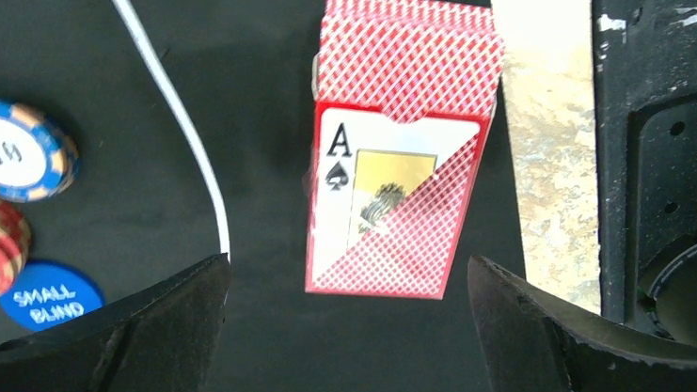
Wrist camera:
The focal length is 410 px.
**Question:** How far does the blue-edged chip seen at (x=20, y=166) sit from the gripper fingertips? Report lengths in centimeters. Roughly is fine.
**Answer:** Looks like 13 cm.

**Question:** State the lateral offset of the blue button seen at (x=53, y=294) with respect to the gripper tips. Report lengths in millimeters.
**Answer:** My estimate is 152 mm to the left.

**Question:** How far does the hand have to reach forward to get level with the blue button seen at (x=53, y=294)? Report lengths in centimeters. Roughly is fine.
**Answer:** About 2 cm, forward only.

